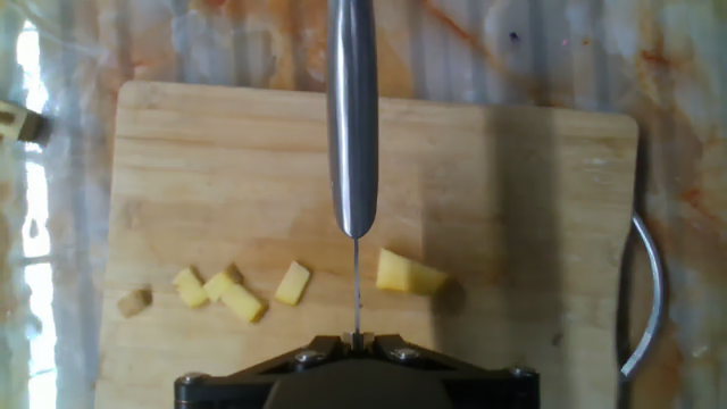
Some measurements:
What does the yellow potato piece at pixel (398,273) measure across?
2.0cm

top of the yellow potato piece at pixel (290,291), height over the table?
1.9cm

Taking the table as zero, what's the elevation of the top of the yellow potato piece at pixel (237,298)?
1.7cm

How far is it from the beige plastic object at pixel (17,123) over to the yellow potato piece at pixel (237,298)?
18.6cm

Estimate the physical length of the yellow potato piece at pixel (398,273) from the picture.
3.9cm

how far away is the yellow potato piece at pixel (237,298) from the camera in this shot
32.4cm

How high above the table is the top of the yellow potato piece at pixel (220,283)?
1.7cm

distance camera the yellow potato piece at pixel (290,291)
32.2cm

